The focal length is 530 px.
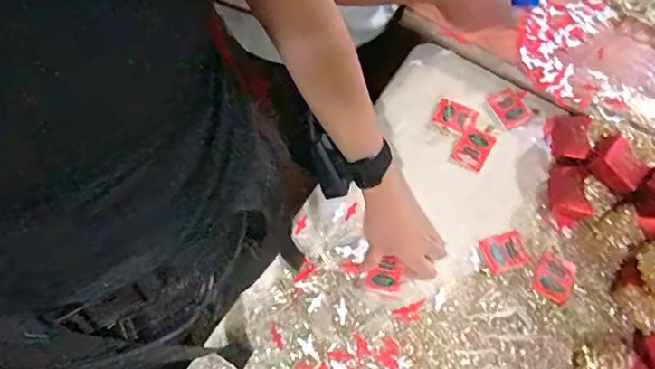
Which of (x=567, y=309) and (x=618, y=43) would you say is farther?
(x=618, y=43)

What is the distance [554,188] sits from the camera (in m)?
0.72

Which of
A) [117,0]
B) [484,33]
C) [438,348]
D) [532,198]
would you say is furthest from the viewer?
[484,33]

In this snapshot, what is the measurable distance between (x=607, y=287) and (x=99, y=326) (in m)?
0.59

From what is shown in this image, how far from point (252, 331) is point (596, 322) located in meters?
0.42

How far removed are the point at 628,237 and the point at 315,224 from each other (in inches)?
15.35

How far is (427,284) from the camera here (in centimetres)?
66.3

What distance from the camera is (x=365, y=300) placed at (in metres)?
0.66

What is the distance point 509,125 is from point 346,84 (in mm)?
388

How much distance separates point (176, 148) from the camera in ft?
1.09

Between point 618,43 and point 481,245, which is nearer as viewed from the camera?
point 481,245

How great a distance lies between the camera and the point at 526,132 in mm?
757

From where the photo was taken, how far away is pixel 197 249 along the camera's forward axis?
0.38 m

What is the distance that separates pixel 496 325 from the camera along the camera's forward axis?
2.133ft

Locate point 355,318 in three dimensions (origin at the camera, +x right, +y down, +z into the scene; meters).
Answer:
(0.035, 0.164, 0.647)

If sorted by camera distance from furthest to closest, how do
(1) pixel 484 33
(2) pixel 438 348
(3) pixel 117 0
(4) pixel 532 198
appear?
(1) pixel 484 33 → (4) pixel 532 198 → (2) pixel 438 348 → (3) pixel 117 0

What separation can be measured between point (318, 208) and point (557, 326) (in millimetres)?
331

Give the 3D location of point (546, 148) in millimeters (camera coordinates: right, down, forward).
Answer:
(309, -50, 744)

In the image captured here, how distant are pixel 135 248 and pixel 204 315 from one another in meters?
0.13

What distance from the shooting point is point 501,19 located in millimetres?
680

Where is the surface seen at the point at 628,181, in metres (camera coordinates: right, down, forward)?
(0.386, -0.004, 0.677)

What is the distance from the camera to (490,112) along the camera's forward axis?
0.77 metres

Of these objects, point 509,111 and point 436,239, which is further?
point 509,111
